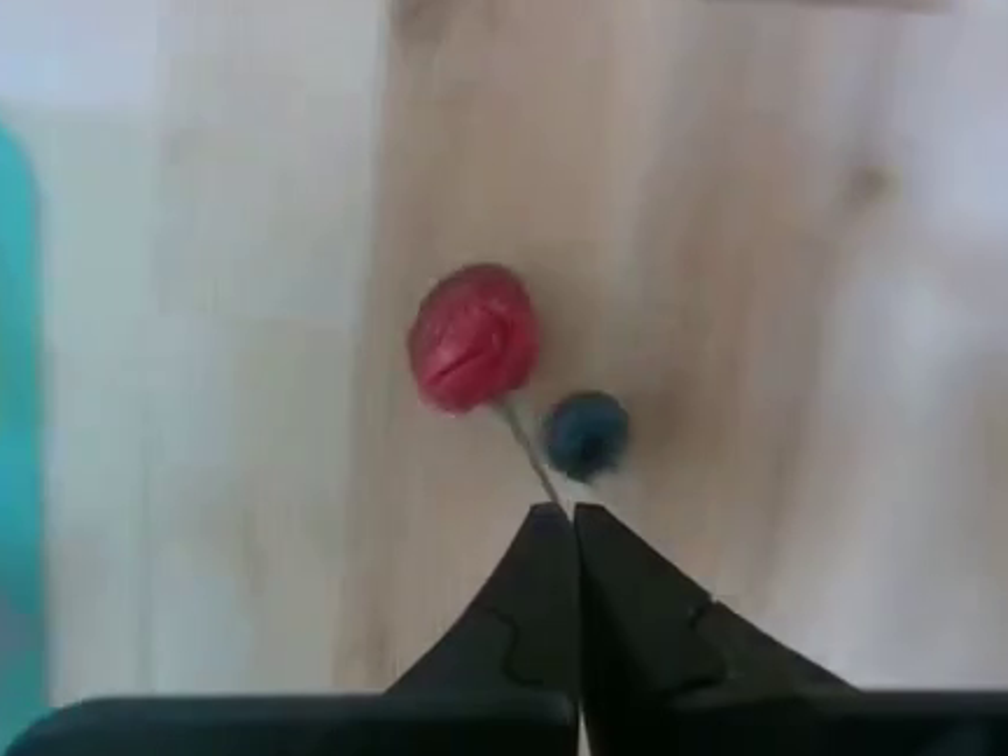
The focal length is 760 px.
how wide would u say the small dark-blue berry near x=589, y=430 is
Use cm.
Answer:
About 1.4cm, judging by the image.
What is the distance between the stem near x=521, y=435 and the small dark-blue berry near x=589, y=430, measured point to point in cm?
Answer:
approx 1.3cm
